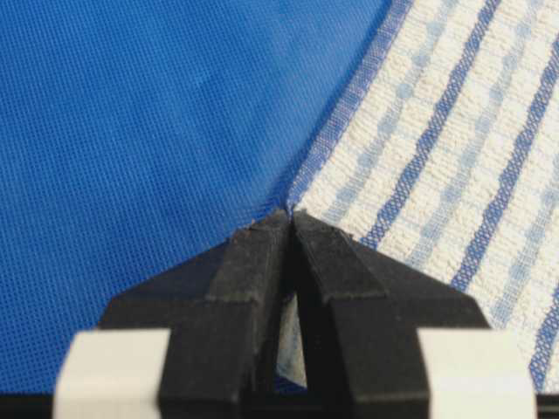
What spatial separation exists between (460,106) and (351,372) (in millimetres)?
140

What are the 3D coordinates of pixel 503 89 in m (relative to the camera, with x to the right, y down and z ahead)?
(0.082, -0.040, 0.194)

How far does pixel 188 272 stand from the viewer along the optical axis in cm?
10.4

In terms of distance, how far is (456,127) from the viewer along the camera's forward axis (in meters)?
0.188

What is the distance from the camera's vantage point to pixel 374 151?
7.21 inches

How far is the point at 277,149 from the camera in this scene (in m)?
0.180

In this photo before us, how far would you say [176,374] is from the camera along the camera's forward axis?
7.1 cm

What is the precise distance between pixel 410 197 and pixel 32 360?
0.125m

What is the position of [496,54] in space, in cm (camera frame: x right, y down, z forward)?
(8.1, -5.4, 19.8)

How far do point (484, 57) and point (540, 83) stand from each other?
2.2 cm

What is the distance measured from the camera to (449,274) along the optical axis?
174mm

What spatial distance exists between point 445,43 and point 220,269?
0.448 feet

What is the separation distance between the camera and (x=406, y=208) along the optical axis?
0.178 metres

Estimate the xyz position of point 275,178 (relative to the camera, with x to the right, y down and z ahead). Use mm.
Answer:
(2, -8, 177)

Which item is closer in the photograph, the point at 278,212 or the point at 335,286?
the point at 335,286

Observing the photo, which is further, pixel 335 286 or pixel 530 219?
pixel 530 219

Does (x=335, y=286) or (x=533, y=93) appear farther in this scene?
(x=533, y=93)

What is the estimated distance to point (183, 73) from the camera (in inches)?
7.24

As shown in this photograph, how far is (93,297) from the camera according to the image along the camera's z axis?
163 mm

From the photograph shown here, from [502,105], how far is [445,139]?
1.02 inches
